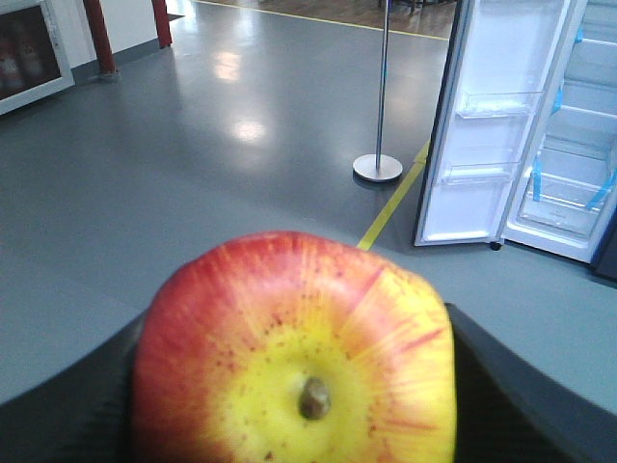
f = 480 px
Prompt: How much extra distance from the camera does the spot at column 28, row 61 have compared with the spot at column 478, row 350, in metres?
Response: 2.93 metres

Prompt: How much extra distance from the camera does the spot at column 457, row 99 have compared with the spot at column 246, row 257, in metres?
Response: 1.50 metres

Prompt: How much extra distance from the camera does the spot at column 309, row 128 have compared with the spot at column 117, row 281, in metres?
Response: 1.16 metres

